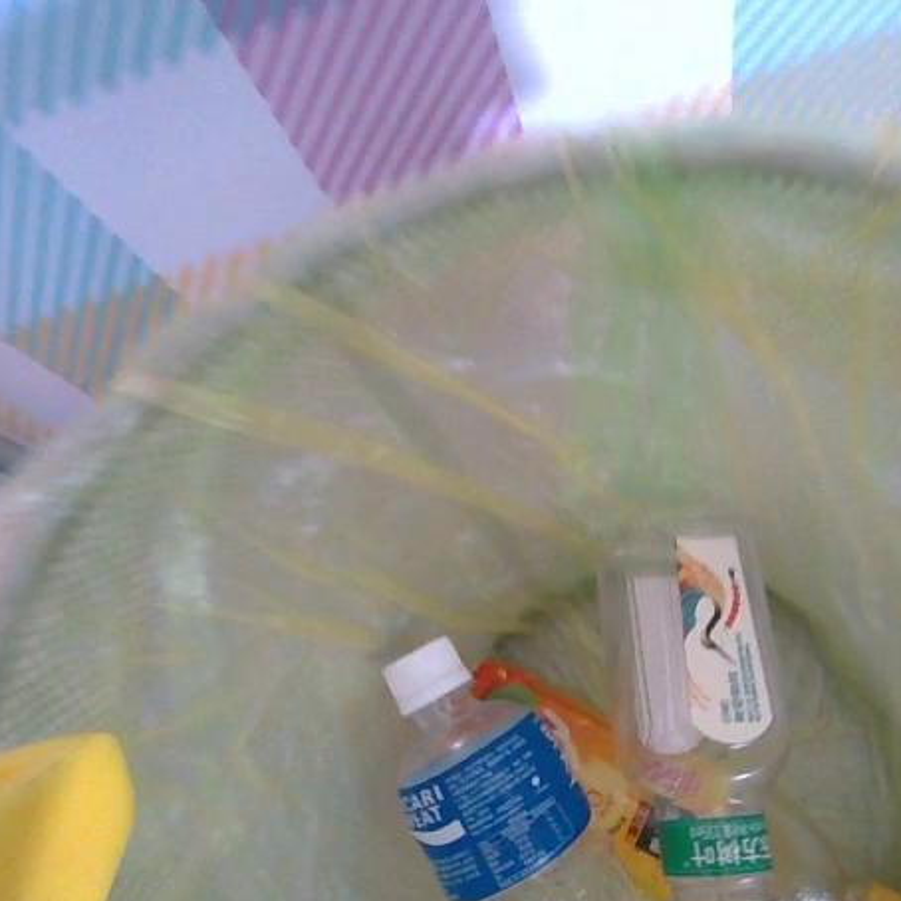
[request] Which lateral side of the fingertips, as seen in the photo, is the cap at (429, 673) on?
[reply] Left.
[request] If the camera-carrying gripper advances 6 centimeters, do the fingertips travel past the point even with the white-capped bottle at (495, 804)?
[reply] No.
